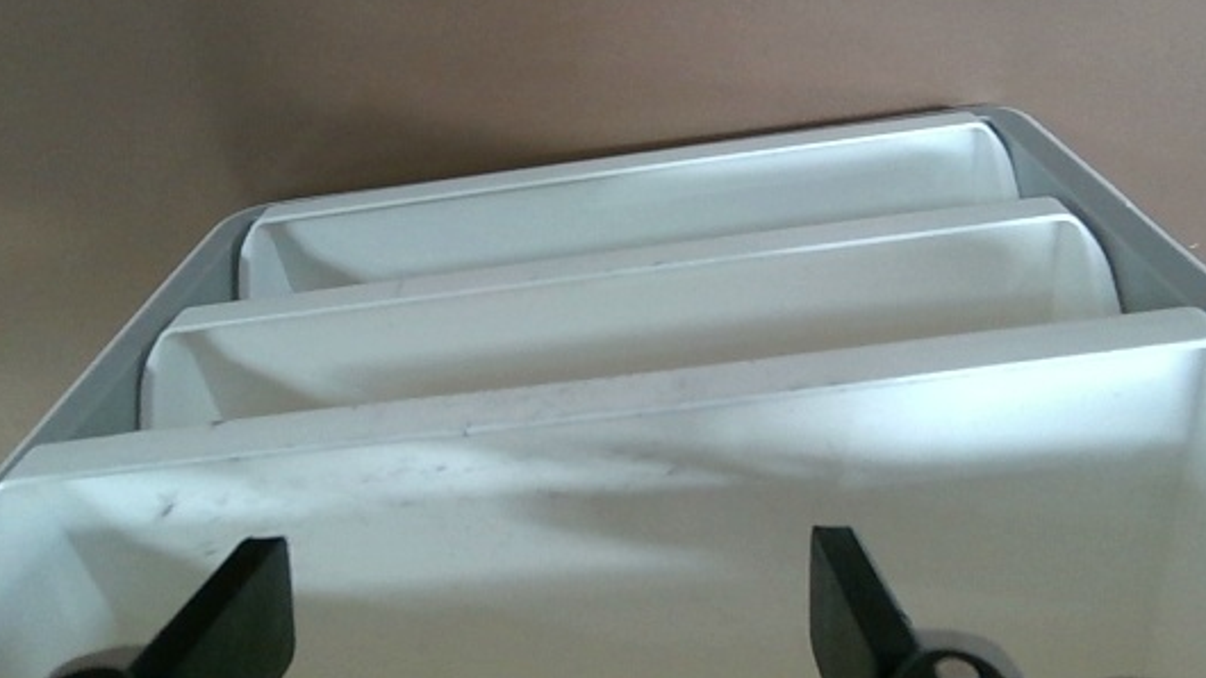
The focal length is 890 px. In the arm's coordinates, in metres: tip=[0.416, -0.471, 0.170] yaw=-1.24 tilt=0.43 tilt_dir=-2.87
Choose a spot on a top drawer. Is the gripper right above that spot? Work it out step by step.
Top drawer: at (608, 447)
Where the gripper would land: (563, 476)
Error right in the picture ≈ 0.010 m
Error up in the picture ≈ 0.007 m
Picture right, in the arm's axes = (cos(yaw), sin(yaw)) = (cos(-1.24), sin(-1.24)) = (0.325, -0.946)
Picture up, in the arm's axes = (-sin(yaw), cos(yaw)) = (0.946, 0.325)
Move = error right × picture right + error up × picture up = 0.010 × (0.325, -0.946) + 0.007 × (0.946, 0.325) = (0.010, -0.007) m
Target = tip + move = (0.416, -0.471) + (0.010, -0.007) = (0.426, -0.478) m
Length of the move = √(0.010² + (-0.007)²) = 0.012 m
Lined up (within 0.02 m)? 0.012 < 0.02, so yes
